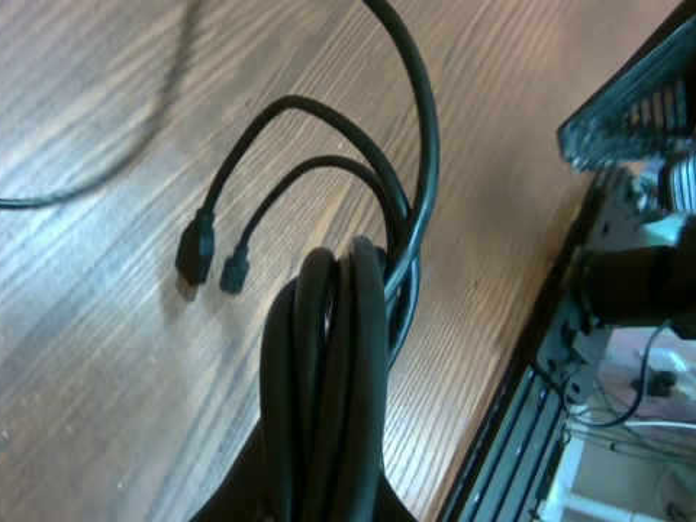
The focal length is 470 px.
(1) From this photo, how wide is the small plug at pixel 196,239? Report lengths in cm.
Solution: 2.1 centimetres
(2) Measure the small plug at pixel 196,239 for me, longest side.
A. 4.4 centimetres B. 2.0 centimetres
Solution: A
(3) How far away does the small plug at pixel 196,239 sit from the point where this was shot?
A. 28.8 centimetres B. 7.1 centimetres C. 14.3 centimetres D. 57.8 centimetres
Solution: A
